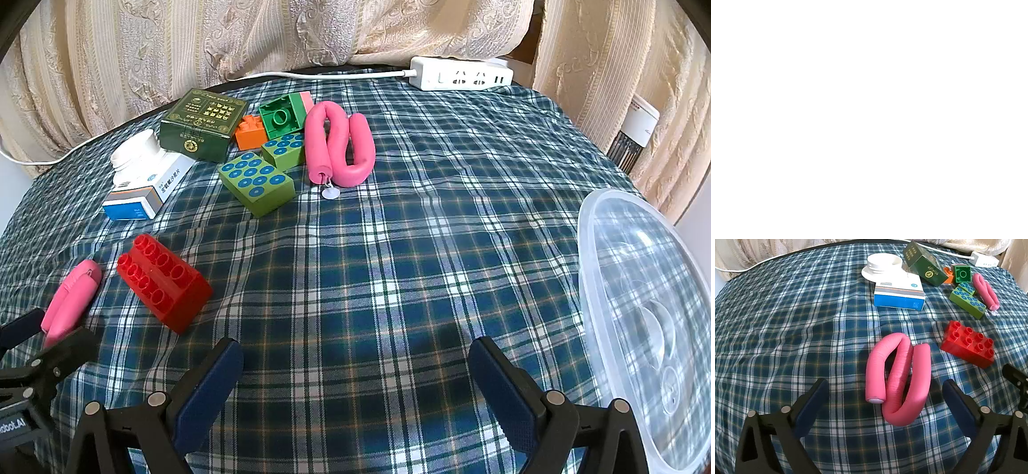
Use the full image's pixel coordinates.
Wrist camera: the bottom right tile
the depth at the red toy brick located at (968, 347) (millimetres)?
128 millimetres.
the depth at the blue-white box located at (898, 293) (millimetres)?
164 millimetres.
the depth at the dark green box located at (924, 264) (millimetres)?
178 millimetres.
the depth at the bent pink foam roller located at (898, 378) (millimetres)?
107 millimetres.
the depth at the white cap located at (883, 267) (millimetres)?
167 millimetres.
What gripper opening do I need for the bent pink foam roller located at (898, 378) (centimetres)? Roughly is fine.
5 centimetres.
